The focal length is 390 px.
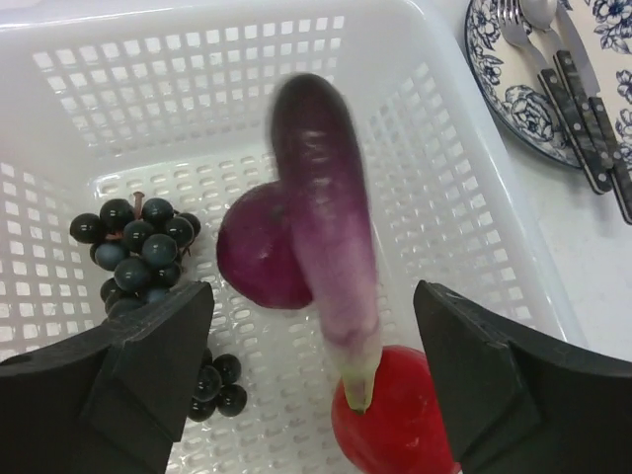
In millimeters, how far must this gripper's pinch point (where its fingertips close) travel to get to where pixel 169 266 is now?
98

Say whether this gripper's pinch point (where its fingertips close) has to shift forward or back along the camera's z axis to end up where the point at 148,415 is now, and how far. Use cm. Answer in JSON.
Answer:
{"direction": "back", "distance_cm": 5.4}

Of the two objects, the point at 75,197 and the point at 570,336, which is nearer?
the point at 570,336

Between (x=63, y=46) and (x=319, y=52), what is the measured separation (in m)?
0.136

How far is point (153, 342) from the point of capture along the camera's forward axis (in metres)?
0.098

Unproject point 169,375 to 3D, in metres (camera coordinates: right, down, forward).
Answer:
(-0.041, 0.040, 0.109)

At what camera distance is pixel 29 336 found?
0.184 m

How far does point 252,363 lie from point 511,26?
1.195ft

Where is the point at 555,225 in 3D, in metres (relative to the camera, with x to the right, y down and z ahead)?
(0.201, -0.008, 0.320)

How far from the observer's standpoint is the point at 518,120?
1.070 ft

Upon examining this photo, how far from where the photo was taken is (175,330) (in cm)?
11.3

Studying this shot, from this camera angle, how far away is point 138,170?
26.4cm

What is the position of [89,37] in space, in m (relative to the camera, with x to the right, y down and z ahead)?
(-0.105, -0.093, 0.179)

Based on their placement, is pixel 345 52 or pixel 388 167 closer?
pixel 345 52

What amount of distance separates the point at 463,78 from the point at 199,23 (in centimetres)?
14.0

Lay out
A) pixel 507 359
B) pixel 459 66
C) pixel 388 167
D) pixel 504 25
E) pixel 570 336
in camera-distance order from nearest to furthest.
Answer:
1. pixel 507 359
2. pixel 570 336
3. pixel 459 66
4. pixel 388 167
5. pixel 504 25

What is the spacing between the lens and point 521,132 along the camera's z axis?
0.313 metres

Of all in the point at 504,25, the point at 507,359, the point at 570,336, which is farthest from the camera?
the point at 504,25

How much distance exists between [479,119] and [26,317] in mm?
245

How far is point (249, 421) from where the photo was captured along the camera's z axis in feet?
0.782

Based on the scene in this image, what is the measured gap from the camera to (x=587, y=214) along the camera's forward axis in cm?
32.9

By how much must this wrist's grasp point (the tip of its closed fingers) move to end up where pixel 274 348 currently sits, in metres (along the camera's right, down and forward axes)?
(-0.023, 0.054, 0.103)

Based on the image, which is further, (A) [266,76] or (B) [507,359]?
(A) [266,76]

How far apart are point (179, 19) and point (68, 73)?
0.060 m

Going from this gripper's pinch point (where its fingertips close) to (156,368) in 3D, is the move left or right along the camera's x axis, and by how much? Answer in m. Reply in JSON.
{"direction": "left", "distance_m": 0.038}

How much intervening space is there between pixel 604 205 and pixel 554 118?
0.088m

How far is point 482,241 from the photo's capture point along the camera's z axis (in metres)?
0.204
